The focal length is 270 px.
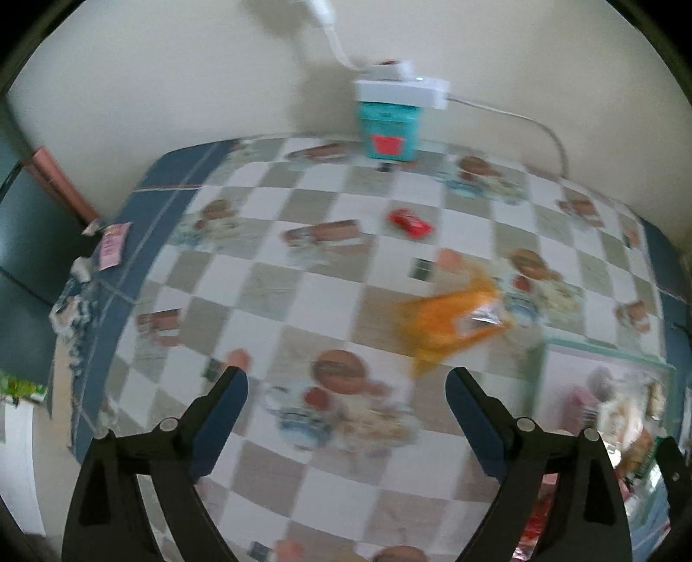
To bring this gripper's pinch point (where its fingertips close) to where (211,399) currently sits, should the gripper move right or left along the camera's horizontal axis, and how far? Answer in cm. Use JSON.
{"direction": "left", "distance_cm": 4.7}

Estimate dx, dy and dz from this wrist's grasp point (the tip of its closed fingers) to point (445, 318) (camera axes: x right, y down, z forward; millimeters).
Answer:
(79, -18, 68)

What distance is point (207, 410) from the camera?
75 millimetres

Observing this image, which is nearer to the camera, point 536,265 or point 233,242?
point 536,265

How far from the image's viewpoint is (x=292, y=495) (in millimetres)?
188

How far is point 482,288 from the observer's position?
0.665ft

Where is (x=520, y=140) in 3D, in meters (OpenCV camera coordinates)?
(0.273, -0.243, 0.292)

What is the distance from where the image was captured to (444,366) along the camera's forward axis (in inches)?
8.78

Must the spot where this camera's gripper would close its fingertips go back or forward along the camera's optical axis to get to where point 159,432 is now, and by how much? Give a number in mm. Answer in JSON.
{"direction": "back", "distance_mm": 70}

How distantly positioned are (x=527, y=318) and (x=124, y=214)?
0.731 metres

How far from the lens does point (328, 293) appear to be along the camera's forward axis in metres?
0.269

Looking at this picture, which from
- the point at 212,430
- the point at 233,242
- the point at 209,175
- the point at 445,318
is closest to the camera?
the point at 212,430

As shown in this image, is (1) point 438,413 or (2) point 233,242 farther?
(2) point 233,242

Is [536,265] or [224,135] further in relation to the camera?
[224,135]

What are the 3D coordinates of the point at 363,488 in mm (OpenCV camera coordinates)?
(16, 166, 186)

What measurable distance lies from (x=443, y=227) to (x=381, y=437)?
233mm

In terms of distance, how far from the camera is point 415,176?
32.8cm

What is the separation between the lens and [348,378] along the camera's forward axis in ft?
0.758

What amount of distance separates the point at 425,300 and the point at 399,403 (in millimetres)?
92

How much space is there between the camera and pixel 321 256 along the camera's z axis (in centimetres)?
28.9

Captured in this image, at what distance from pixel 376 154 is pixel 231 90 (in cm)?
30.2

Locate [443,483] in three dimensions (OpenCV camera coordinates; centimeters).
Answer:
(8.5, 16.3, 17.8)

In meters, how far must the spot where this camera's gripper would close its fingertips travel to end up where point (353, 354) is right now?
0.111

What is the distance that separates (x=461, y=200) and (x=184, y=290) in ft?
1.221

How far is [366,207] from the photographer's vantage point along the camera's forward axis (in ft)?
1.022

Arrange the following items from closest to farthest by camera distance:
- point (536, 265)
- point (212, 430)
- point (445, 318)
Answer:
point (212, 430), point (445, 318), point (536, 265)

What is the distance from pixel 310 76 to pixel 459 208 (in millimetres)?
302
